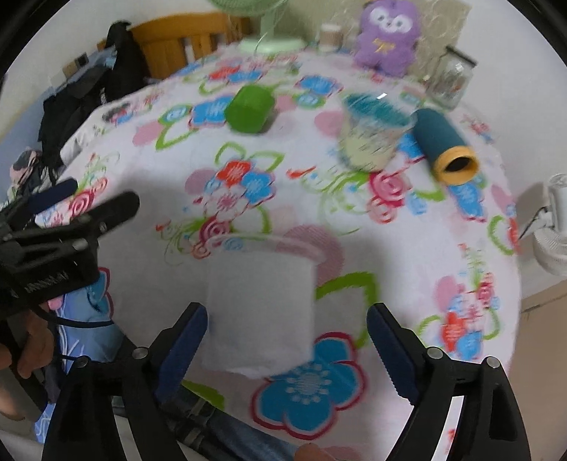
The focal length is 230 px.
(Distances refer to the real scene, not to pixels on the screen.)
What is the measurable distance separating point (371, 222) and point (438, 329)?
12.2 centimetres

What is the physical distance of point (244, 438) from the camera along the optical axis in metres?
0.22

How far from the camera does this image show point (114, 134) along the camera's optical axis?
28.5 cm

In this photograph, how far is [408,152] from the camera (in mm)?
258

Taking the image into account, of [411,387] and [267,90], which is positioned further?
[267,90]

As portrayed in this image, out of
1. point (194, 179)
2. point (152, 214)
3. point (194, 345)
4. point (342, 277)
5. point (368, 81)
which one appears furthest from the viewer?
point (368, 81)

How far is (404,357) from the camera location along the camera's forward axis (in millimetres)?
68

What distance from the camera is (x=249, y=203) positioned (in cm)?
21.4

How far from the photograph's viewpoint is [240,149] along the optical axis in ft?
0.82

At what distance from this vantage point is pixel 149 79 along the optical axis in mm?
749

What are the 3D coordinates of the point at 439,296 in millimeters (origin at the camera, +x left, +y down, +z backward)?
(-146, 59, -171)

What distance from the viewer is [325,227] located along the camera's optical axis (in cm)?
20.3

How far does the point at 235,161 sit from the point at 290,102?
0.460 ft

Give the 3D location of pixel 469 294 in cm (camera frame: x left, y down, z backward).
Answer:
(-19.1, 6.2, -17.0)

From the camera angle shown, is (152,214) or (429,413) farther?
(152,214)

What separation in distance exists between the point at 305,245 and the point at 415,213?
0.413 feet

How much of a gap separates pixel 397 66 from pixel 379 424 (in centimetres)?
59.8

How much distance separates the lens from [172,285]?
0.17 m

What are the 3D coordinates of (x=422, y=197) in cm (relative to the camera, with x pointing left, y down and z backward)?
(-15.6, -3.9, -22.3)

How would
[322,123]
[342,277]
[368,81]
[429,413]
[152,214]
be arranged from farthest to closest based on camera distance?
[368,81], [322,123], [152,214], [342,277], [429,413]

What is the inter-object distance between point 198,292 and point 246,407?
0.329ft

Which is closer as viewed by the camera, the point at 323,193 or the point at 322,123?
the point at 323,193

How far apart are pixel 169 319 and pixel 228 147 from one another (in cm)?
19.5
